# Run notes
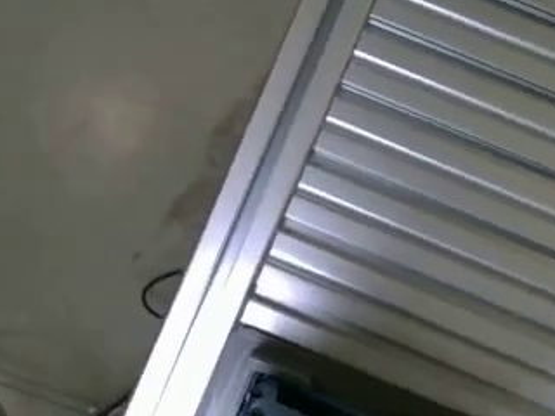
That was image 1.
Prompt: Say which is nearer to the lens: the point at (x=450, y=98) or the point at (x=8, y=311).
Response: The point at (x=450, y=98) sits closer.

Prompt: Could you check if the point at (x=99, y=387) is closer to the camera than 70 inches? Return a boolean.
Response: true

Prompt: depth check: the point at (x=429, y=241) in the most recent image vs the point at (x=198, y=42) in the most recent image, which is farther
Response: The point at (x=198, y=42) in the most recent image, it's more distant.

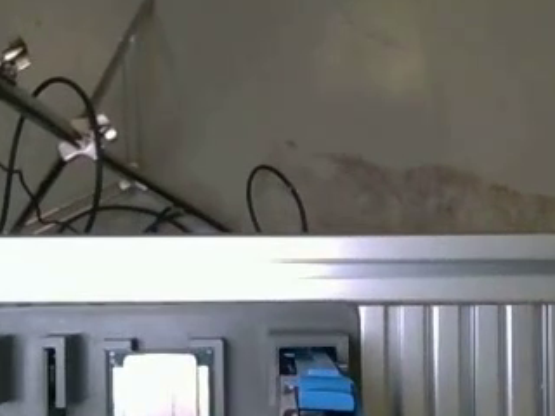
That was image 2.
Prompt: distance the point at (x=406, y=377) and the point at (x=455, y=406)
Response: My estimate is 1.2 inches.

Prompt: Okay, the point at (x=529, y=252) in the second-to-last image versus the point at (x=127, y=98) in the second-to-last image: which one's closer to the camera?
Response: The point at (x=529, y=252) in the second-to-last image is closer to the camera.

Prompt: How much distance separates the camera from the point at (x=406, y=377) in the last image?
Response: That's 14.2 inches.

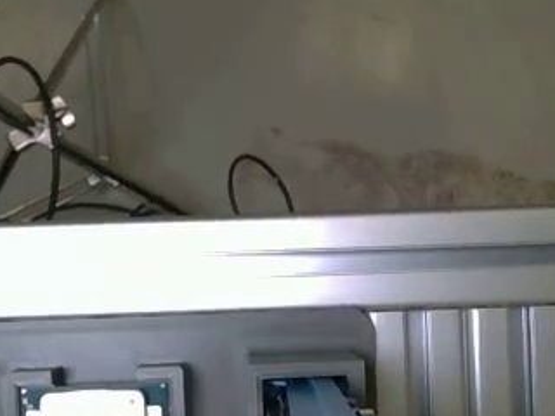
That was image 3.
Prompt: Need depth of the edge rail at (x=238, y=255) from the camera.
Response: Somewhere near 10.4 inches.

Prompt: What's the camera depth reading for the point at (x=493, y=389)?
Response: The depth is 10.2 inches.

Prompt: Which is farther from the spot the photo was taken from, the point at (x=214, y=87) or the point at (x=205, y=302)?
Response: The point at (x=214, y=87) is deeper.

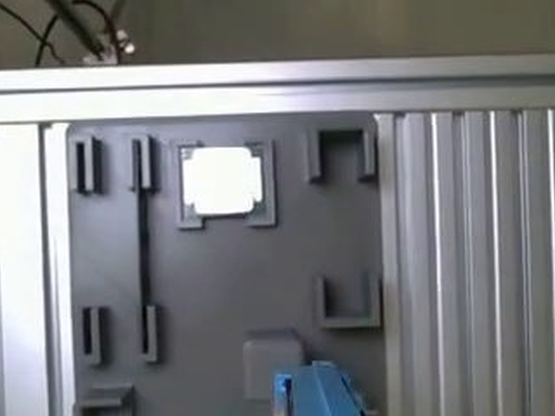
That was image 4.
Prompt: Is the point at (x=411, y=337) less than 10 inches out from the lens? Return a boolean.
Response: false

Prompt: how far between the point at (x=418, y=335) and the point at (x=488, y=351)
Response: I'd say 1.9 inches.

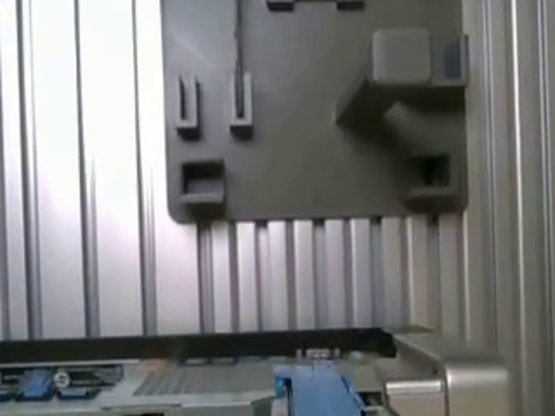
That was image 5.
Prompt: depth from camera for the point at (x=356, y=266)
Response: It's 18.7 inches away.

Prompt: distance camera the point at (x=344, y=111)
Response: It's 17.4 inches away.

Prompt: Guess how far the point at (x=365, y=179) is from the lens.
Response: Its depth is about 18.7 inches.

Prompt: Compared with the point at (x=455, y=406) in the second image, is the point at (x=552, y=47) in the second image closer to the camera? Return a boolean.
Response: false

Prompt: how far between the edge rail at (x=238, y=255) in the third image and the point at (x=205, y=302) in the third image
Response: Close to 0.9 inches.

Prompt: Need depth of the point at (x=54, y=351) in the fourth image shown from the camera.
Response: It's roughly 17.9 inches from the lens.

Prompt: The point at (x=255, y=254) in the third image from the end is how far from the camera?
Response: Close to 10.4 inches.

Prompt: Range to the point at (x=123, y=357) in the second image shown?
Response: 13.5 inches.

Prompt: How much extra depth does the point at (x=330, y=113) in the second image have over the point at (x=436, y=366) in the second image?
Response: Approximately 33.8 inches.

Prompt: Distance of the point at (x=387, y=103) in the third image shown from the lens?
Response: Depth: 44.2 inches.

